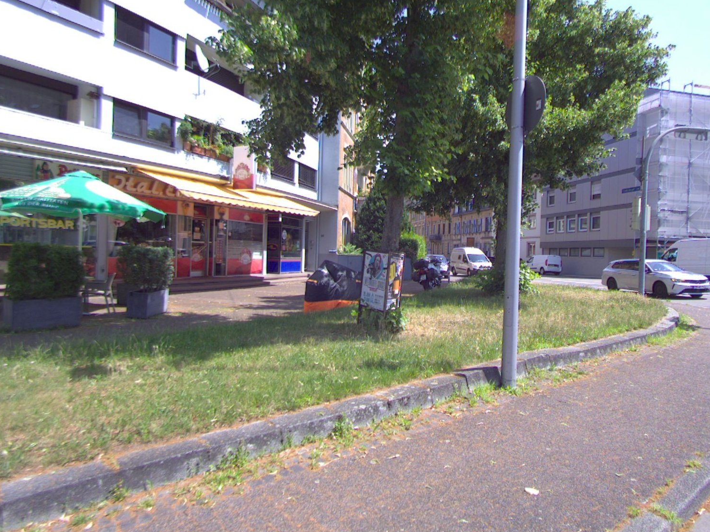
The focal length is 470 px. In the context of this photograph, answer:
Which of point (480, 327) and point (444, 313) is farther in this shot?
point (444, 313)

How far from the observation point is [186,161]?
16347mm

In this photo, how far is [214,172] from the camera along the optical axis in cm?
1747

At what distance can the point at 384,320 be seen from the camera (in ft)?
23.2

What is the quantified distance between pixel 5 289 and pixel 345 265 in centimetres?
612

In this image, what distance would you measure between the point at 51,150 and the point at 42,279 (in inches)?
215

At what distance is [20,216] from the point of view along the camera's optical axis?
1238 cm

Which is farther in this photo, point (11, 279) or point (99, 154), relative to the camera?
point (99, 154)

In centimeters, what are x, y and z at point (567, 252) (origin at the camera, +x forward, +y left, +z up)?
(4562, -2101, 124)

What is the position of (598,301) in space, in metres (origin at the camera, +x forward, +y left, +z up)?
(10.56, -5.57, -0.78)

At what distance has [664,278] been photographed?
17.4 metres

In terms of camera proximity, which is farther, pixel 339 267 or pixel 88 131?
pixel 88 131

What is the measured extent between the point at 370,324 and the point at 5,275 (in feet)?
19.3

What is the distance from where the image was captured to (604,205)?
3981 cm

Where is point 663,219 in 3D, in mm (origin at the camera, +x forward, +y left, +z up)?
(36562, -24780, 3549)

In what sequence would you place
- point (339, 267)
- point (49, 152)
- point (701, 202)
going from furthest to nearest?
point (701, 202) → point (49, 152) → point (339, 267)

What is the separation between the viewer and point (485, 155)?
38.2 ft

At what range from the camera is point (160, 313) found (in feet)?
32.7

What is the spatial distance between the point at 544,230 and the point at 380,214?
29.2 meters

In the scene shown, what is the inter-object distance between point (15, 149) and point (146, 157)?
400cm

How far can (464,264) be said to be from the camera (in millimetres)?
36099

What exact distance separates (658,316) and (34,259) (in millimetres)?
10983

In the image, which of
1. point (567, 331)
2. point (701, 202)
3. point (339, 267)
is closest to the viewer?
point (567, 331)
